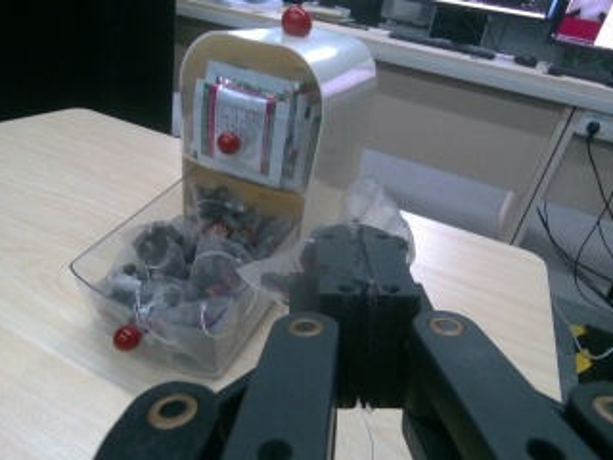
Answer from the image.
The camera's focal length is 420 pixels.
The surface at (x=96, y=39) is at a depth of 117.2 cm.
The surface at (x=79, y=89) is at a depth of 118.8 cm.
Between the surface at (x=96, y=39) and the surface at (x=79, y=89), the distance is 14.8 cm.
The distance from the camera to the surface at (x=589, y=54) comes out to 160.7 cm.
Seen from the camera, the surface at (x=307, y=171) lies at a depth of 33.4 cm.
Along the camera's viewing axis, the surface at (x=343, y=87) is 33.7 cm out.
